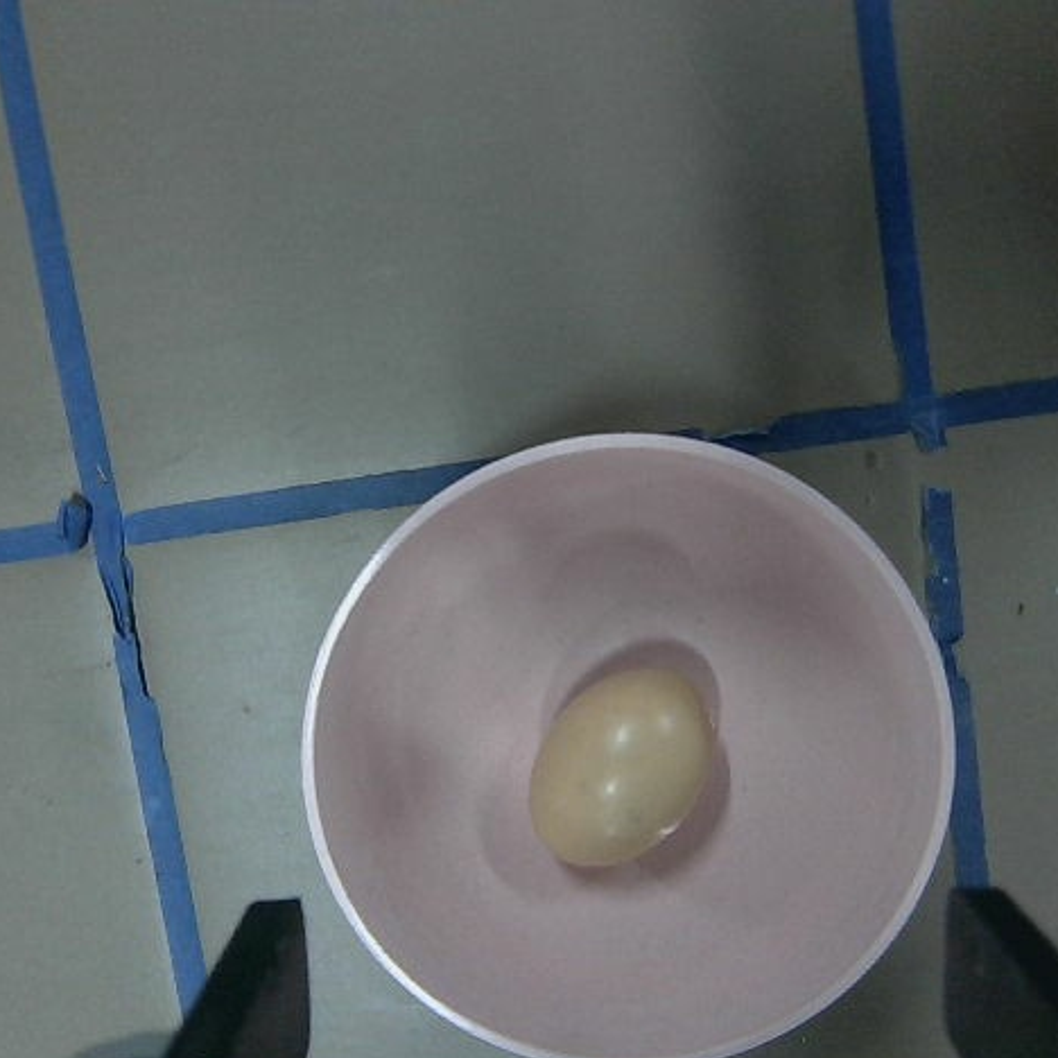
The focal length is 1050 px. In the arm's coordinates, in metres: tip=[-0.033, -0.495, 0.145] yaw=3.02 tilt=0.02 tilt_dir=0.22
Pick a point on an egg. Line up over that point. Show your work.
Egg: at (625, 758)
Going straight down, the gripper lands at: (593, 718)
Gap right in the image ≈ 0.007 m
Gap up in the image ≈ -0.010 m
Image right, in the arm's axes = (cos(yaw), sin(yaw)) = (cos(3.02), sin(3.02)) = (-0.993, 0.121)
Image up, in the arm's axes = (-sin(yaw), cos(yaw)) = (-0.121, -0.993)
Move = gap right × image right + gap up × image up = 0.007 × (-0.993, 0.121) + (-0.010) × (-0.121, -0.993) = (-0.006, 0.011) m
Goal = tip + move = (-0.033, -0.495) + (-0.006, 0.011) = (-0.039, -0.484) m
Distance to move = √((-0.006)² + 0.011²) = 0.013 m
Lined up before moving (within 0.02 m)? 0.013 < 0.02, so yes
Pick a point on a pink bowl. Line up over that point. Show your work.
Pink bowl: at (584, 559)
Going straight down, the gripper lands at: (593, 718)
Gap right in the image ≈ -0.002 m
Gap up in the image ≈ 0.038 m
Image right, in the arm's axes = (cos(yaw), sin(yaw)) = (cos(3.02), sin(3.02)) = (-0.993, 0.121)
Image up, in the arm's axes = (-sin(yaw), cos(yaw)) = (-0.121, -0.993)
Move = gap right × image right + gap up × image up = -0.002 × (-0.993, 0.121) + 0.038 × (-0.121, -0.993) = (-0.003, -0.038) m
Goal = tip + move = (-0.033, -0.495) + (-0.003, -0.038) = (-0.036, -0.533) m
Distance to move = √((-0.003)² + (-0.038)²) = 0.038 m
Lined up before moving (within 0.02 m)? 0.038 ≥ 0.02, so no
